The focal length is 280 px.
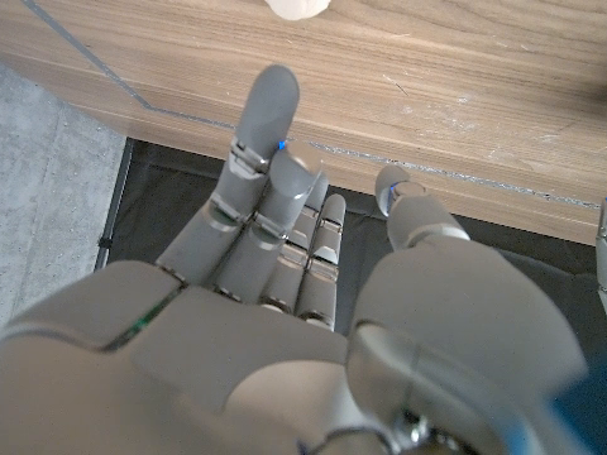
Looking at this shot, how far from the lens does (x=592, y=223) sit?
52.2 cm

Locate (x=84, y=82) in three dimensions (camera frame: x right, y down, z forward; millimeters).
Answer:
(-344, -209, 442)

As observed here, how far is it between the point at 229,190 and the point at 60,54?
0.446 m

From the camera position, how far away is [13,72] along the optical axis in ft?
1.537

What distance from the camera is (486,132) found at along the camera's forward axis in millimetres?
313

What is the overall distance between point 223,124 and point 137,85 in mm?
128

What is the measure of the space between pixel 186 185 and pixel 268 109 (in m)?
0.711

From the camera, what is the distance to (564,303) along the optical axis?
68.8cm

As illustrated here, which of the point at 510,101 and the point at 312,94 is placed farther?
the point at 312,94

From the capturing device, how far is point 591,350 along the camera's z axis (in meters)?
0.677

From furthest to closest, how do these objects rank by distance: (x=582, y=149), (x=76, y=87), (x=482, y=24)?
1. (x=76, y=87)
2. (x=582, y=149)
3. (x=482, y=24)

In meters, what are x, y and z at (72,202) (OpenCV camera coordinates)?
(-0.532, -0.052, 0.639)

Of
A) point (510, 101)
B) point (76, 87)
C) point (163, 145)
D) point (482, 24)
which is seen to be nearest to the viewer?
point (482, 24)

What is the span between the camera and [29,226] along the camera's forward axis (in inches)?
21.64

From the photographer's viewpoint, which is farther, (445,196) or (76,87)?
(445,196)

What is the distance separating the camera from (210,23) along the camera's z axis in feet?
0.809

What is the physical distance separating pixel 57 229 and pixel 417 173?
2.473ft

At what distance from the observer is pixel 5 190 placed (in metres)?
0.495

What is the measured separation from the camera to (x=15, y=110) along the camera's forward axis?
486 millimetres

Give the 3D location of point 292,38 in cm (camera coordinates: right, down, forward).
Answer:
(-0.9, -14.7, 24.2)

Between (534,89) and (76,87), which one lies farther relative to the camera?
(76,87)

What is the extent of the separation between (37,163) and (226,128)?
39.2cm

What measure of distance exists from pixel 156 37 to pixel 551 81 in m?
0.349
